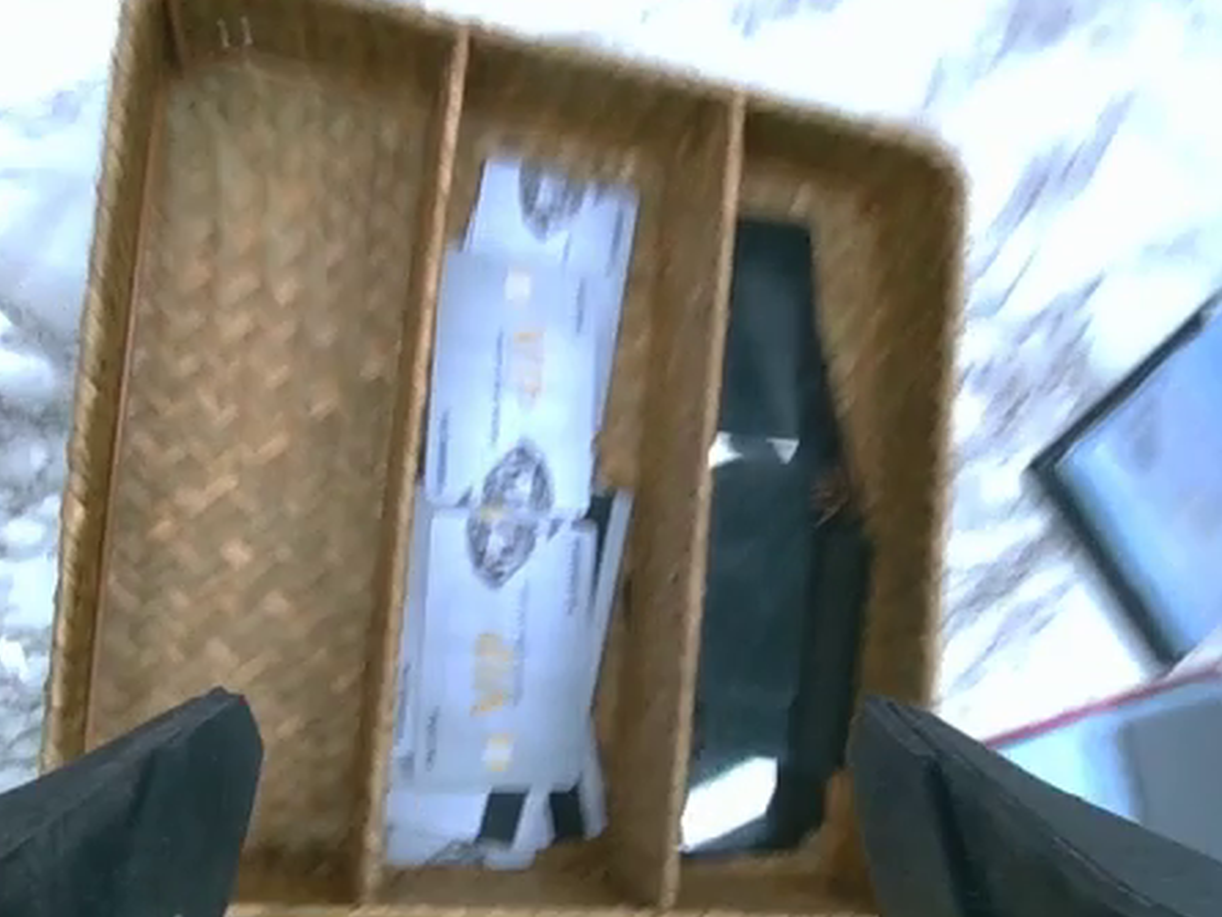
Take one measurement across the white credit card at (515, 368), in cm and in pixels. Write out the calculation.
Actual size ≈ 8.1 cm
Opposite edges: (505, 506), (524, 265)
Size in the image = √((524 − 505)² + (506 − 265)²) = 242 px
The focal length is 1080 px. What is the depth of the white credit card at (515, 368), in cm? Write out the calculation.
Depth = focal length × actual size ÷ size in the image = 1080 × 8.1 ÷ 242 = 36.1 cm
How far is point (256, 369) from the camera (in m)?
0.33
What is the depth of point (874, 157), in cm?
35.2
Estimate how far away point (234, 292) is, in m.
0.33
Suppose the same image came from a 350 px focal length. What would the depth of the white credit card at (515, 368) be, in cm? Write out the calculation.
Depth = focal length × actual size ÷ size in the image = 350 × 8.1 ÷ 242 = 11.7 cm
